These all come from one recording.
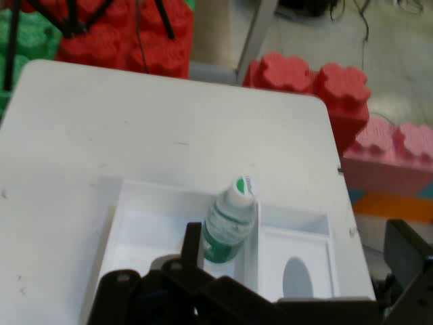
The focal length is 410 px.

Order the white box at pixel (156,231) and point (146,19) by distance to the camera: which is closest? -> The white box at pixel (156,231) is closer.
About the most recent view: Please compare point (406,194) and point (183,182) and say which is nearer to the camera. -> Point (183,182) is nearer.
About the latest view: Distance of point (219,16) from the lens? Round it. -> 195 cm or so.
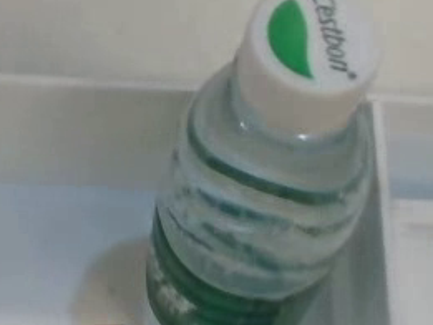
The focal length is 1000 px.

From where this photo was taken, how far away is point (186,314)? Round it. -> Close to 33 cm.
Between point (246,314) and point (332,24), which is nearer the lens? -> Point (332,24) is in front.
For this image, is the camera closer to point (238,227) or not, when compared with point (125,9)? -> Yes
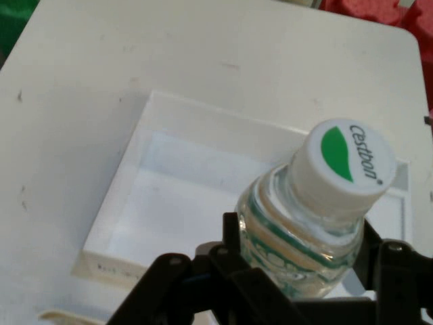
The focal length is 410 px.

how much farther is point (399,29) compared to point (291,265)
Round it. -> Estimated 57 cm.
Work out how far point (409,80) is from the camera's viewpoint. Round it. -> About 65 cm.
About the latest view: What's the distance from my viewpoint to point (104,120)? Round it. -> It's about 53 cm away.
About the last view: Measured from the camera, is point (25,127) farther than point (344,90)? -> No
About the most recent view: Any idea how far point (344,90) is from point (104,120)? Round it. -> Close to 35 cm.
